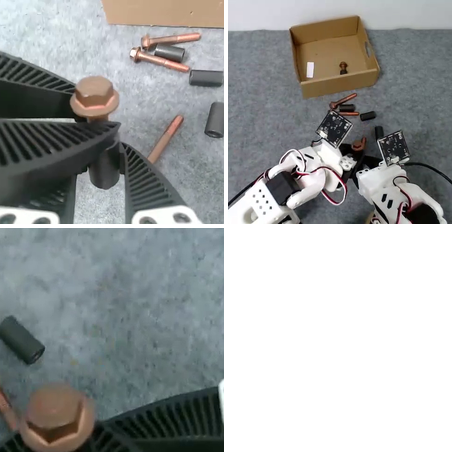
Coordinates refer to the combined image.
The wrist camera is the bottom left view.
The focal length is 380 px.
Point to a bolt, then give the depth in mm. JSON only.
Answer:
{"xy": [56, 416], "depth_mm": 98}

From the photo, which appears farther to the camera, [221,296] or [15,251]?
[221,296]

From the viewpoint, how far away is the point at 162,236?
0.38m

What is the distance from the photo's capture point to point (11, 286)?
302 mm

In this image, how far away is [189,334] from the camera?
0.33 metres

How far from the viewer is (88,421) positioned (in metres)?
0.10

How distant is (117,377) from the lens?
290mm

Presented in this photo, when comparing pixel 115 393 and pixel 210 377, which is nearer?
pixel 115 393

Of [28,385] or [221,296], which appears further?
[221,296]

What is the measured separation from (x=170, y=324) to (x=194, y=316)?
0.03 m

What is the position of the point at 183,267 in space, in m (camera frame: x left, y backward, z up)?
(-0.066, -0.366, 0.067)

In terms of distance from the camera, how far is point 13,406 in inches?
10.06

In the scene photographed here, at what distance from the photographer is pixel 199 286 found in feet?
1.18

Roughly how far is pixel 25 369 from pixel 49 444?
0.585ft

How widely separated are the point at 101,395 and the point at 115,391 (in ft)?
0.04

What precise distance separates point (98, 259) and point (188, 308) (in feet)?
0.29

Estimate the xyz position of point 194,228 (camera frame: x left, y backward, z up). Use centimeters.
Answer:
(-8.1, -39.6, 11.0)

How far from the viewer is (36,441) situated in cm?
10.0
